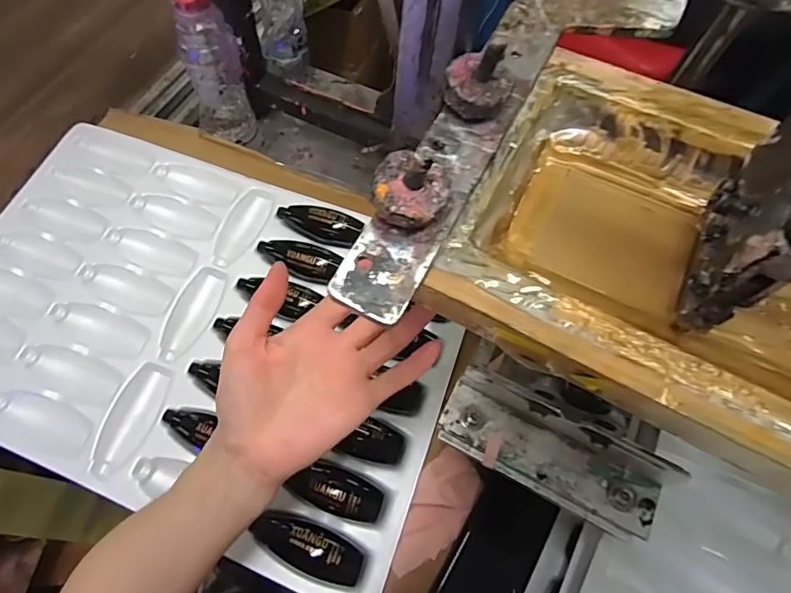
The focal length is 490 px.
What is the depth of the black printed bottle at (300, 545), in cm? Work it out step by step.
Opposite edges: (254, 522), (362, 575)
Actual size ≈ 10.1 cm
Size in pixels = sqrt((362 - 254)^2 + (575 - 522)^2) = 120 px
Depth = focal length * actual size / size in pixels = 490 * 10.1 / 120 = 41.2 cm
